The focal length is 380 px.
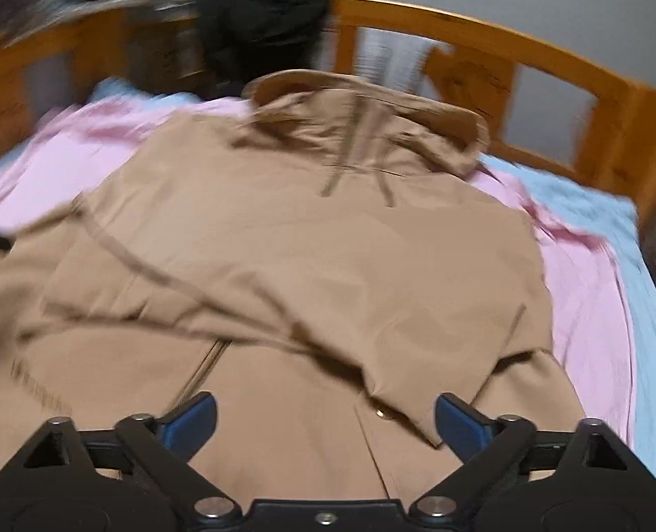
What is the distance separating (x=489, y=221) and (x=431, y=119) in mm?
193

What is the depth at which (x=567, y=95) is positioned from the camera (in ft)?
5.559

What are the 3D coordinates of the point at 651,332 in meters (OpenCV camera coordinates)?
(0.382, 0.064, 0.322)

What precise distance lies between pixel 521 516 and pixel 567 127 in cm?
238.5

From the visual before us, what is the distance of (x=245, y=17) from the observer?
2.592ft

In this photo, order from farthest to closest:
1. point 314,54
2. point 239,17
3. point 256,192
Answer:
point 314,54
point 239,17
point 256,192

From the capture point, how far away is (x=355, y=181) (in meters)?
0.467

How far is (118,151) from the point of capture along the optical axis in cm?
48.3

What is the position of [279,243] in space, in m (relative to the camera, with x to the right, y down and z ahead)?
(-0.048, -0.022, 0.374)

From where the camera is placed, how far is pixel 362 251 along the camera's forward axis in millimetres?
375

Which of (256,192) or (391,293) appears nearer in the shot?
(391,293)

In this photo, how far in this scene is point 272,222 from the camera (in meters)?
0.401

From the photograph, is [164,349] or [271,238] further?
[271,238]

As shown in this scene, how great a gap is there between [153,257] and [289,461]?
0.231 meters

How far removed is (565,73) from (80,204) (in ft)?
2.390

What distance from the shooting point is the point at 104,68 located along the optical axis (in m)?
0.659

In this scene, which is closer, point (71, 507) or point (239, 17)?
point (71, 507)

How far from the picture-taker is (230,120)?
508 millimetres

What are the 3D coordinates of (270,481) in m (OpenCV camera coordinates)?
(-0.033, 0.123, 0.191)

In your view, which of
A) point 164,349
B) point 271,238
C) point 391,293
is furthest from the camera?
point 271,238

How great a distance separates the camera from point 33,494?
4.3cm

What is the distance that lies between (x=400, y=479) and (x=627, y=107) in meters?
0.665

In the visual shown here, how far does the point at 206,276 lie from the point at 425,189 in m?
0.297
